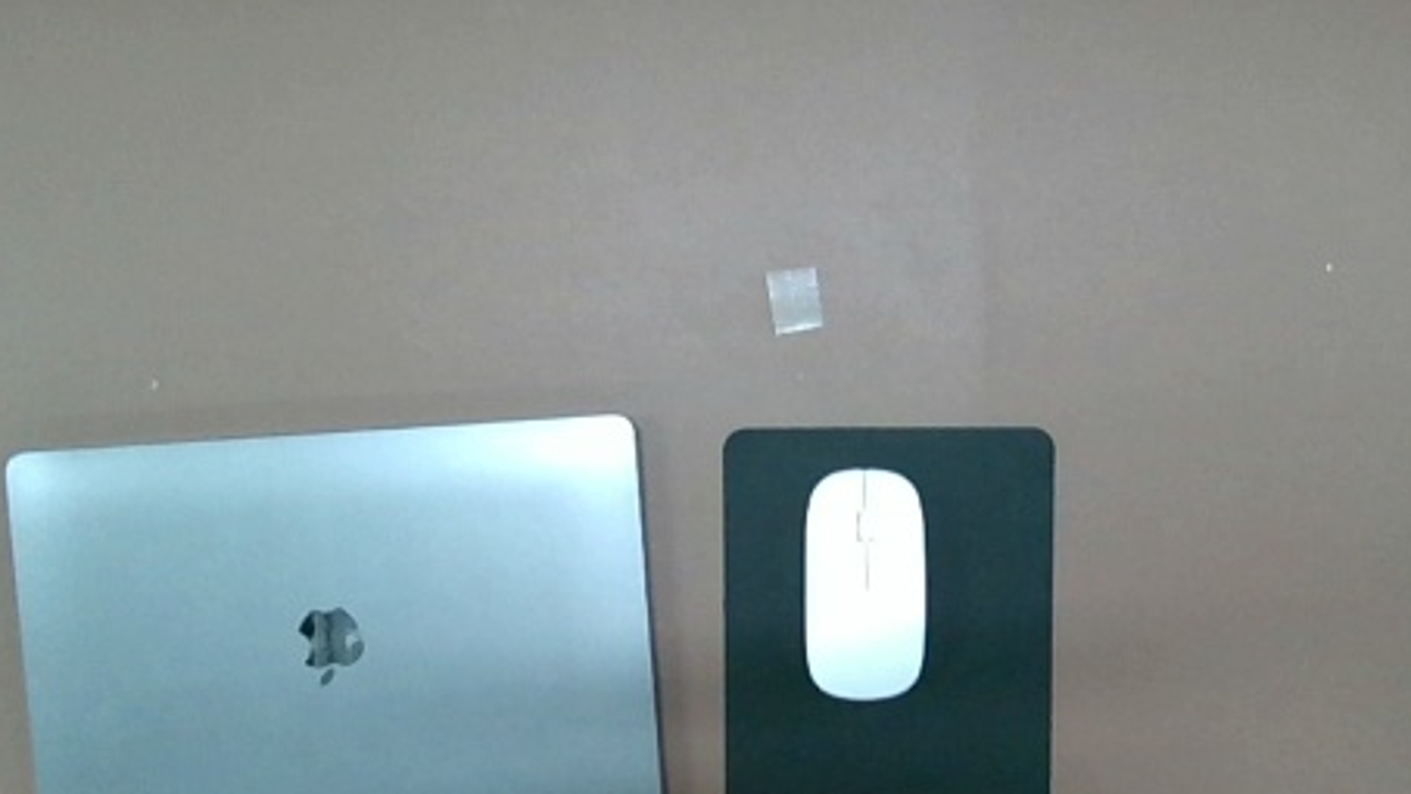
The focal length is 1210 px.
Would it be wrong to call the laptop the larger one compared with the mouse?
no
Someone faces the lens and wants the laptop. Starting from the mouse, which way should they reach, their right or left?
right
Rotate this picture by 180°. Which side is the mouse on relative to the laptop, right or left?
left
In a smallest-to-largest lineup, would putting the laptop after the mouse be a mistake?
no
